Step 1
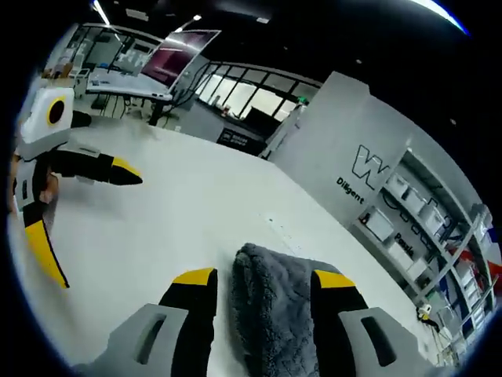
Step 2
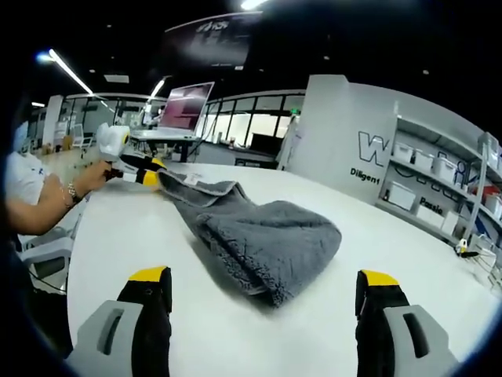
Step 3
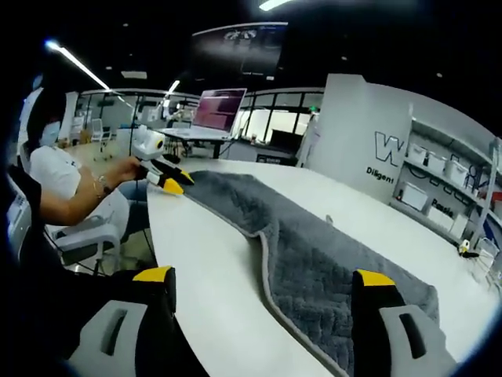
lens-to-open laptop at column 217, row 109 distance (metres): 0.7
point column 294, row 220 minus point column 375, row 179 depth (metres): -1.9
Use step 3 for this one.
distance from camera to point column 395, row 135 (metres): 1.9
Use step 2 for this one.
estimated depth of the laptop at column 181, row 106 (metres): 0.6
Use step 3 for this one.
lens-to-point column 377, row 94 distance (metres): 1.9
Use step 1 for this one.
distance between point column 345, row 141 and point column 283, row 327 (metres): 2.7
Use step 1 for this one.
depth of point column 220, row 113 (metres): 2.1
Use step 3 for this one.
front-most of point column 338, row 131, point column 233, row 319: point column 233, row 319
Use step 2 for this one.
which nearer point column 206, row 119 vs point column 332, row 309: point column 332, row 309
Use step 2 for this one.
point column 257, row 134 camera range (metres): 4.1
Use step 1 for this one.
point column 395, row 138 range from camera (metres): 1.9
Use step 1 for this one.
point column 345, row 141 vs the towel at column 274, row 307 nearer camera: towel at column 274, row 307
